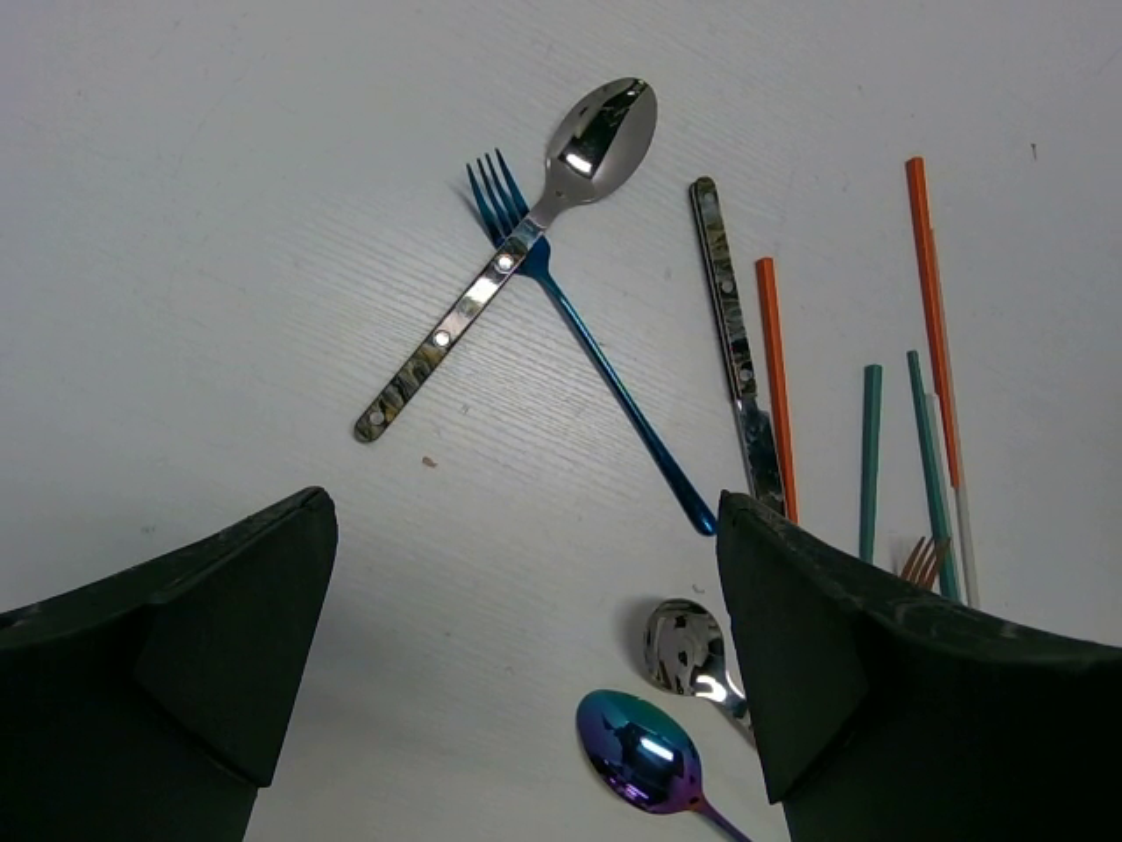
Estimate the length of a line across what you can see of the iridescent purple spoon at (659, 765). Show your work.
Physical size ~ 4.3 cm
Edges: (624, 801), (688, 737)
Size in pixels = sqrt((688 - 624)**2 + (801 - 737)**2) = 91 px
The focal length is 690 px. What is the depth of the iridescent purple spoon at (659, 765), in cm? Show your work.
Distance = focal length * physical size / size in pixels = 690 * 4.3 / 91 = 32.6 cm
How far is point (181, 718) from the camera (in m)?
0.089
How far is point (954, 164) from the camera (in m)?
0.399
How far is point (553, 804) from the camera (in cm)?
32.9
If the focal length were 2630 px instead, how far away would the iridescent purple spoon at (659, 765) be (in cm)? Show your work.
Distance = focal length * physical size / size in pixels = 2630 * 4.3 / 91 = 124.3 cm
